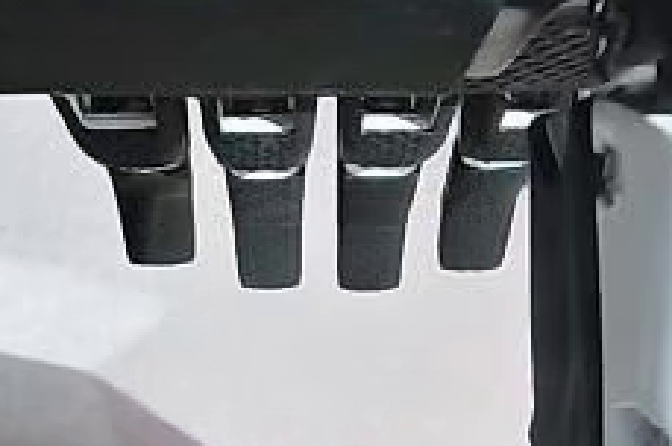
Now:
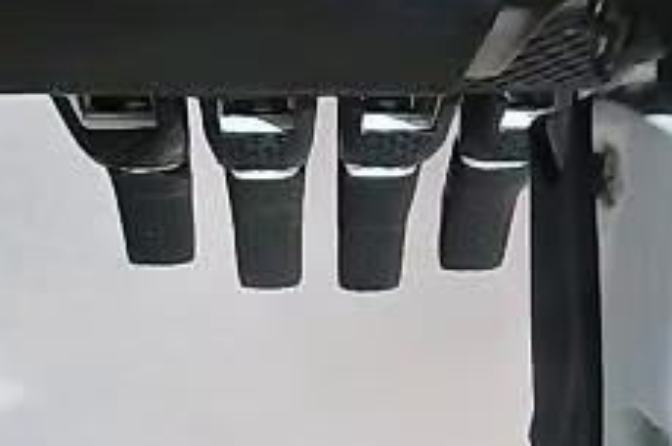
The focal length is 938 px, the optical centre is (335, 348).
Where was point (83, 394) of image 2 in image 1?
[222, 308]
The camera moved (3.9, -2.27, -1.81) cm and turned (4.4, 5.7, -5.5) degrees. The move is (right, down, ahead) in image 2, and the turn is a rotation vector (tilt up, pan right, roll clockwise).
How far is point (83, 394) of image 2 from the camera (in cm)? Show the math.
Match in image 1: (222, 308)
Lens distortion: small
Without the rotation = (222, 308) rotated by (-4.4, -5.7, 5.5) degrees = (127, 365)
Disparity in x = 127 − 83 = 44 px
Pixels from centre = 127 − 335 = -208 px
Depth = (focal length × move right − pixels from centre × move ahead) ÷ disparity = (938 × 3.9 − (-208) × (-1.81)) ÷ 44 = (3658.2 − 376.48) ÷ 44 = 3281.72 ÷ 44 = 74.6 cm
